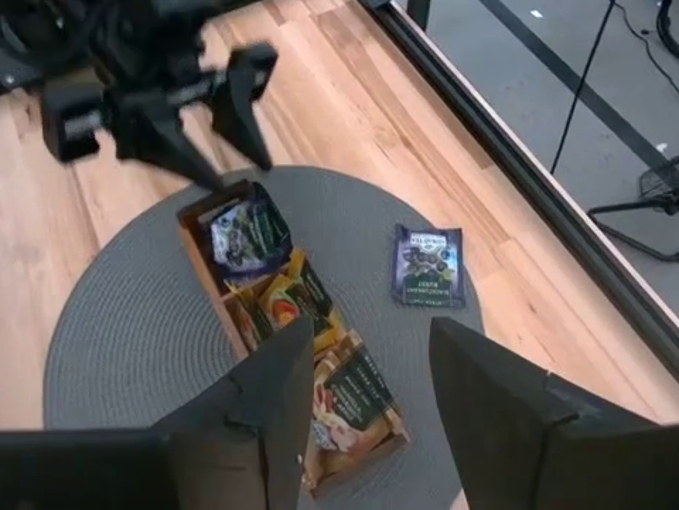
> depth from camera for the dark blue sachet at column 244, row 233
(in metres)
0.369 m
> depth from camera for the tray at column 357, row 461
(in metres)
0.295 m
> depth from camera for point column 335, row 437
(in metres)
0.320 m
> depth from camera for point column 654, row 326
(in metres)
0.378 m
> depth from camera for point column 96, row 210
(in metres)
0.452 m
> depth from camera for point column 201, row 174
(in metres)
0.308 m
